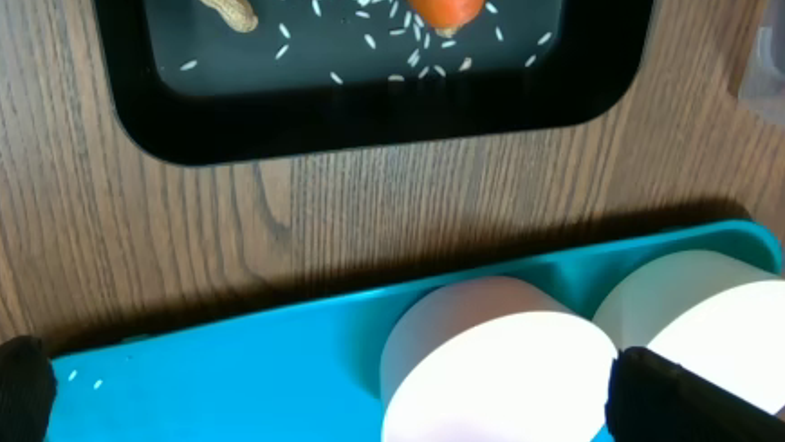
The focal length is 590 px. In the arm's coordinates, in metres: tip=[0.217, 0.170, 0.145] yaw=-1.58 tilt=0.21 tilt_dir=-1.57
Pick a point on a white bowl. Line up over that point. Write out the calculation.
White bowl: pixel (729, 320)
Going straight down, the gripper lands at: (248, 82)
Error right in the picture ≈ 0.221 m
Error up in the picture ≈ -0.117 m
Picture right, in the arm's axes = (cos(yaw), sin(yaw)) = (cos(-1.58), sin(-1.58)) = (-0.009, -1.000)
Picture up, in the arm's axes = (-sin(yaw), cos(yaw)) = (1.000, -0.009)
Move = error right × picture right + error up × picture up = 0.221 × (-0.009, -1.000) + (-0.117) × (1.000, -0.009) = (-0.119, -0.220) m
Target = tip + move = (0.217, 0.170) + (-0.119, -0.220) = (0.098, -0.050) m
Length of the move = √((-0.119)² + (-0.220)²) = 0.250 m
Lined up already (within 0.02 m)? 0.250 ≥ 0.02, so no
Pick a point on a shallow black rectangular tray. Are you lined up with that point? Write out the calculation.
Shallow black rectangular tray: pixel (255, 107)
Going straight down, the gripper lands at: (248, 82)
Error right in the picture ≈ 0.002 m
Error up in the picture ≈ -0.009 m
Picture right, in the arm's axes = (cos(yaw), sin(yaw)) = (cos(-1.58), sin(-1.58)) = (-0.009, -1.000)
Picture up, in the arm's axes = (-sin(yaw), cos(yaw)) = (1.000, -0.009)
Move = error right × picture right + error up × picture up = 0.002 × (-0.009, -1.000) + (-0.009) × (1.000, -0.009) = (-0.009, -0.002) m
Target = tip + move = (0.217, 0.170) + (-0.009, -0.002) = (0.208, 0.168) m
Length of the move = √((-0.009)² + (-0.002)²) = 0.009 m
Lined up (within 0.02 m)? 0.009 < 0.02, so yes
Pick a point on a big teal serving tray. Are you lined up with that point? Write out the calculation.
Big teal serving tray: pixel (231, 401)
Going straight down, the gripper lands at: (248, 82)
Error right in the picture ≈ -0.017 m
Error up in the picture ≈ -0.170 m
Picture right, in the arm's axes = (cos(yaw), sin(yaw)) = (cos(-1.58), sin(-1.58)) = (-0.009, -1.000)
Picture up, in the arm's axes = (-sin(yaw), cos(yaw)) = (1.000, -0.009)
Move = error right × picture right + error up × picture up = -0.017 × (-0.009, -1.000) + (-0.170) × (1.000, -0.009) = (-0.170, 0.019) m
Target = tip + move = (0.217, 0.170) + (-0.170, 0.019) = (0.047, 0.189) m
Length of the move = √((-0.170)² + 0.019²) = 0.171 m
Lined up (within 0.02 m)? 0.171 ≥ 0.02, so no
